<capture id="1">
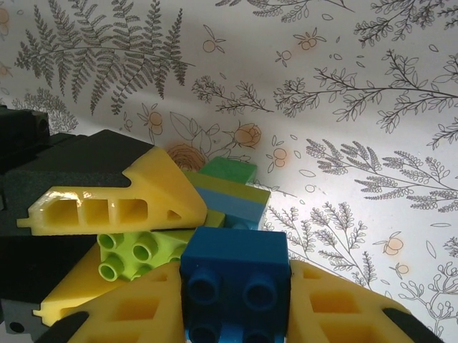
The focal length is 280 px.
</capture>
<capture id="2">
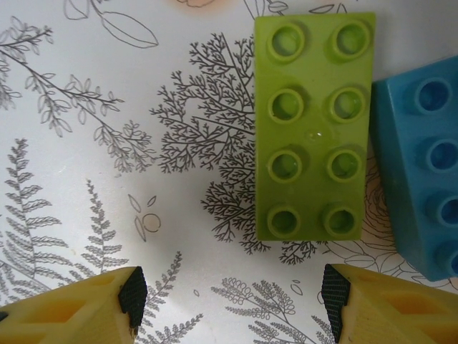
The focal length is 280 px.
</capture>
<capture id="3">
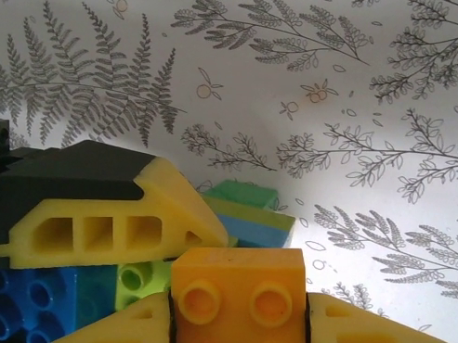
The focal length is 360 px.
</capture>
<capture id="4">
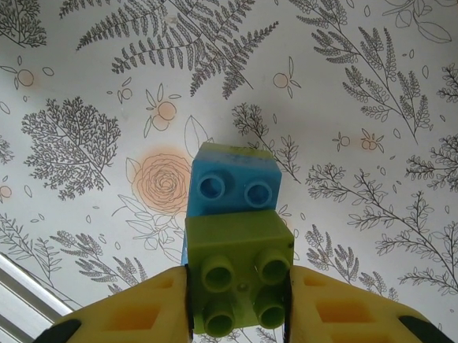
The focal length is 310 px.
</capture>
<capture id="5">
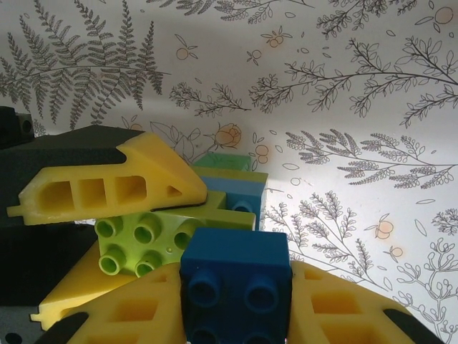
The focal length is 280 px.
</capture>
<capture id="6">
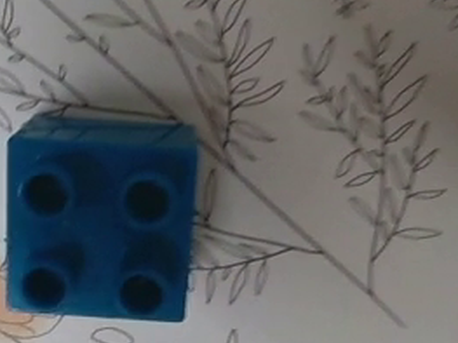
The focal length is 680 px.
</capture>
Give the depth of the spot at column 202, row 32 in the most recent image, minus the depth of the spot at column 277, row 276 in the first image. 4.6 cm
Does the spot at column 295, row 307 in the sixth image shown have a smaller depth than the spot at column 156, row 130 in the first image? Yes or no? yes
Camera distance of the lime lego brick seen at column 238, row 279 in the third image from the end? about 9.0 cm
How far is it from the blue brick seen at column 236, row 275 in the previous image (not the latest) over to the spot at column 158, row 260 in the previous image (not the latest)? about 4.2 cm
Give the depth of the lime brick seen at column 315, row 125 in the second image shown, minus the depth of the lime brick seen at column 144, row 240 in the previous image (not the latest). -3.0 cm
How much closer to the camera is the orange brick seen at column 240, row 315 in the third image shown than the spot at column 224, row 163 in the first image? 11.3 cm
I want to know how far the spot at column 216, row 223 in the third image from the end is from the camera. about 9.9 cm
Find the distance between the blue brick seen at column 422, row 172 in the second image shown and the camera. about 7.9 cm
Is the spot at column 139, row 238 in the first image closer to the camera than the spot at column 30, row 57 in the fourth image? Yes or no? yes
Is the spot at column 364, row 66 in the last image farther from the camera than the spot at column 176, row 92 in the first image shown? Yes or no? no
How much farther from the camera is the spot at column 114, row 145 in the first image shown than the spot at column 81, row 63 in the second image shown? 2.4 cm
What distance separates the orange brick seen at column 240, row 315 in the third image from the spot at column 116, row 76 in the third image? about 18.6 cm
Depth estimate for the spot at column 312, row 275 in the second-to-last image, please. about 8.0 cm
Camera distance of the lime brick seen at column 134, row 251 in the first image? about 11.2 cm
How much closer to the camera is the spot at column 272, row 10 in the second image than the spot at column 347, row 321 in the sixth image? 5.3 cm
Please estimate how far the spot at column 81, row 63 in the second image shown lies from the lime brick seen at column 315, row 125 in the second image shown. about 8.1 cm
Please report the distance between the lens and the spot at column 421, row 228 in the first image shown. about 18.3 cm
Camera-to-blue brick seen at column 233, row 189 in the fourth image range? about 10.5 cm
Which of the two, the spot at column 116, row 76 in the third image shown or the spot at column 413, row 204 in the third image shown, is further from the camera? the spot at column 116, row 76 in the third image shown
